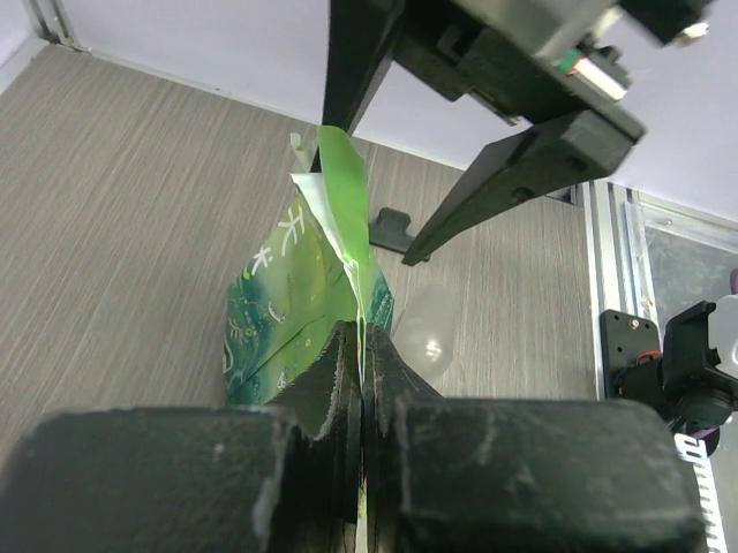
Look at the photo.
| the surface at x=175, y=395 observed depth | 39cm. |
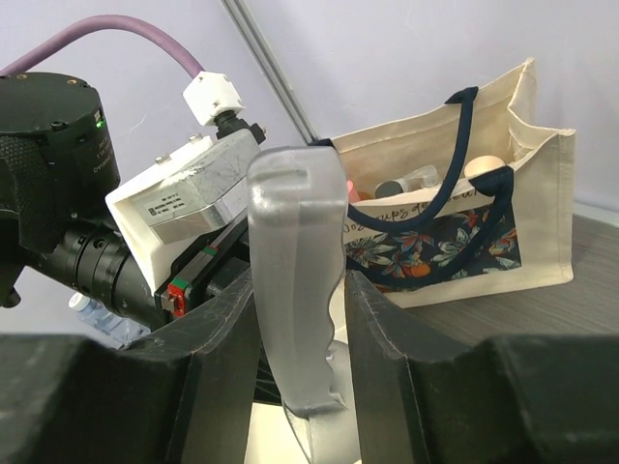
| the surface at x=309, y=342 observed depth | 12cm. |
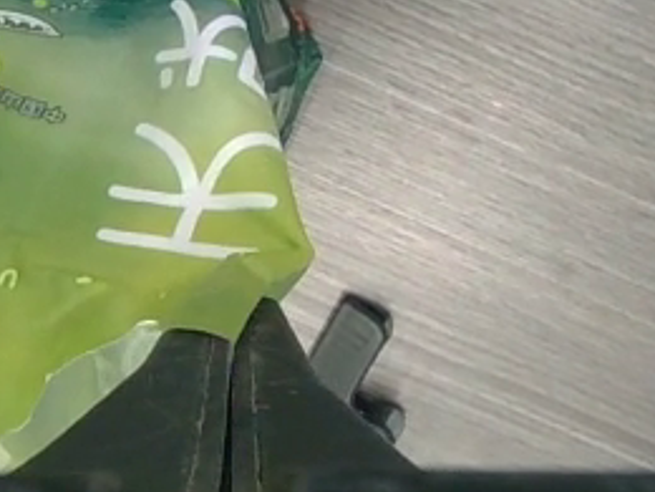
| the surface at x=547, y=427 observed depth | 38cm. |
